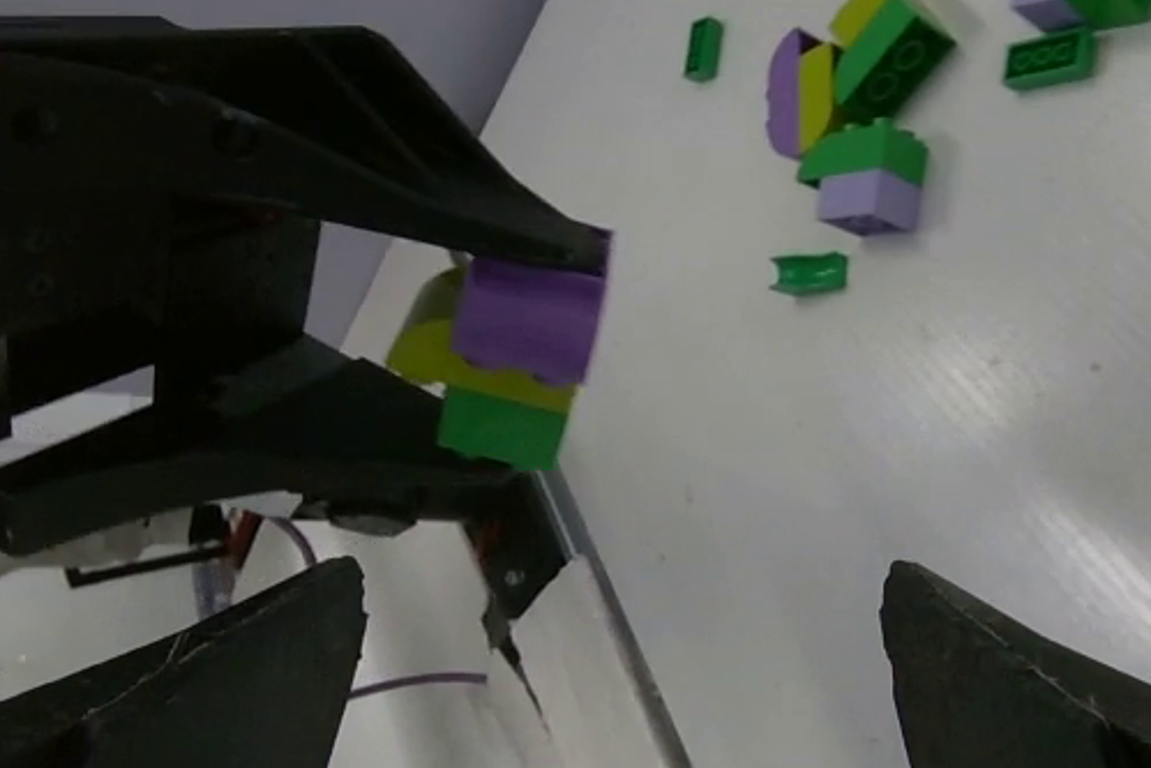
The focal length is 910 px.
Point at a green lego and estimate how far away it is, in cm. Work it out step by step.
Pixel: (882, 146)
Edge pixels: (808, 152), (928, 152)
Apparent size = 928 - 808 = 120 px
Real size: about 5.1 cm
Depth = focal length * real size / apparent size = 910 * 5.1 / 120 = 38.7 cm
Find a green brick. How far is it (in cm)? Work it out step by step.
Pixel: (1062, 56)
Edge pixels: (1006, 69), (1094, 51)
Apparent size = sqrt((1094 - 1006)^2 + (69 - 51)^2) = 90 px
Real size: about 3.2 cm
Depth = focal length * real size / apparent size = 910 * 3.2 / 90 = 32.4 cm
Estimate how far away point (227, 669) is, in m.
0.10
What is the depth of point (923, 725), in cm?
12.6
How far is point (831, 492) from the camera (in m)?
0.42
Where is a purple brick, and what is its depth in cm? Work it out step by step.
Pixel: (868, 204)
Edge pixels: (820, 201), (919, 201)
Apparent size = 919 - 820 = 99 px
Real size: about 4.2 cm
Depth = focal length * real size / apparent size = 910 * 4.2 / 99 = 38.6 cm
